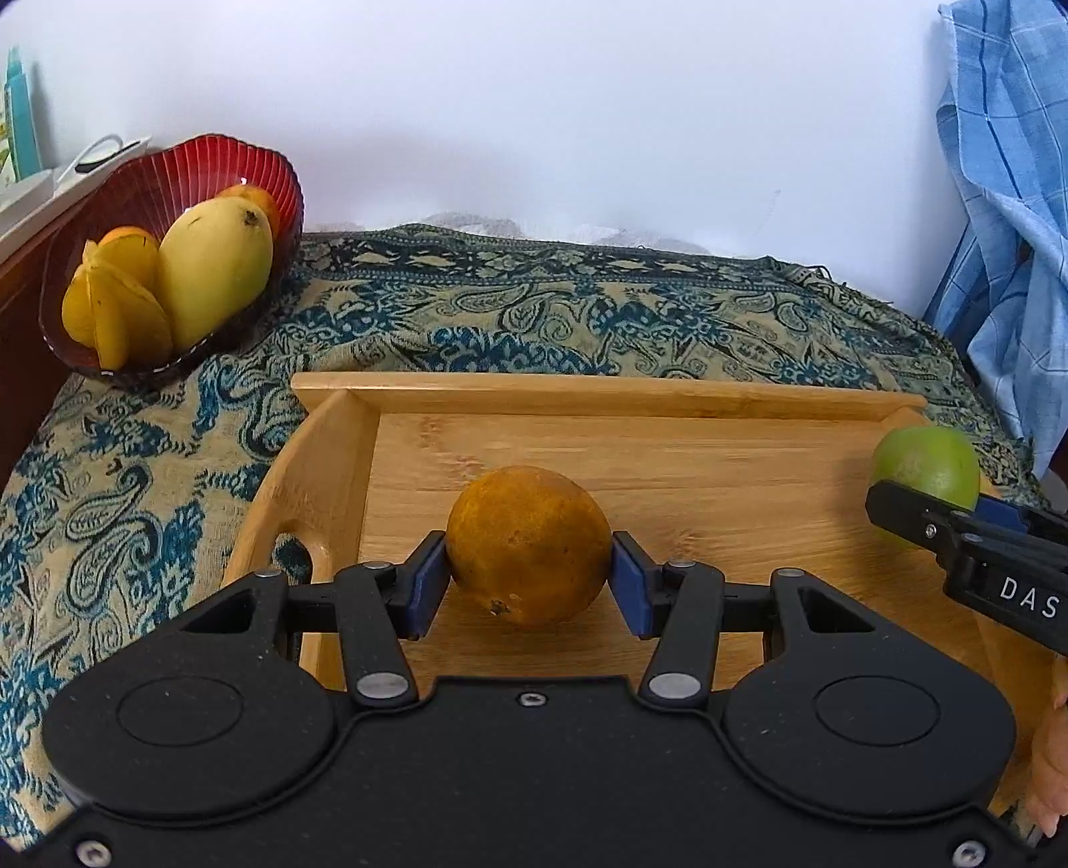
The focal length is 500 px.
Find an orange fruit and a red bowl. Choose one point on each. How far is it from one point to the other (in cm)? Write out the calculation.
Orange fruit: at (528, 543), depth ≈ 12.5 cm
Red bowl: at (150, 191), depth ≈ 28.4 cm
Offset in the image plane ≈ 38.0 cm
Depth offset = 28.4 - 12.5 = 15.9 cm
Straight-line distance = √(offset in the image plane² + depth offset²) = √(38.0² + 15.9²) = 41.2 cm
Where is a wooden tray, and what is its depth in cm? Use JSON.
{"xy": [739, 477], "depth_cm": 22.1}
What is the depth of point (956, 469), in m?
0.150
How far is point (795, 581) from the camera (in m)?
0.087
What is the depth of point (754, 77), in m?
0.369
